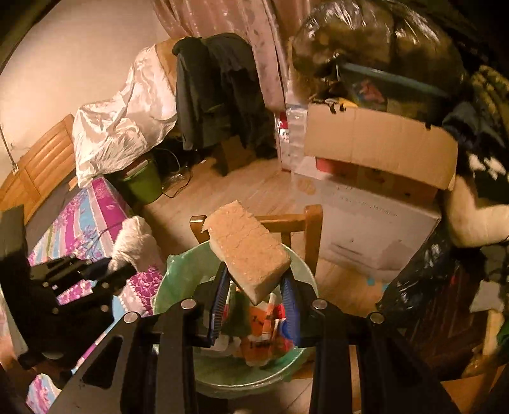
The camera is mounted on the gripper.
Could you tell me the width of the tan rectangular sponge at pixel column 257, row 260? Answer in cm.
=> approximately 2.9 cm
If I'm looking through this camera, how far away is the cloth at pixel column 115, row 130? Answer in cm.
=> approximately 105.7 cm
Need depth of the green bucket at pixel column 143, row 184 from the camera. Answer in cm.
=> approximately 128.6 cm
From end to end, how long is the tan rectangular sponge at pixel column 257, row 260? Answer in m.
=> approximately 0.057 m
